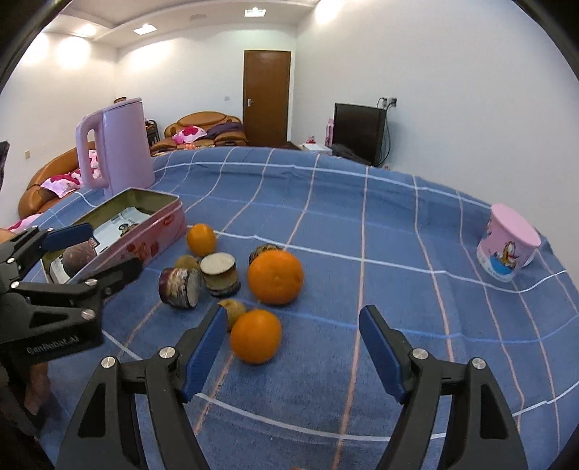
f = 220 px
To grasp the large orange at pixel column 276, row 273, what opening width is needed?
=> 1.8 inches.
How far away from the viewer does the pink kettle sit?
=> 12.5 inches.
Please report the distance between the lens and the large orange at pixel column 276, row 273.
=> 6.8 inches.
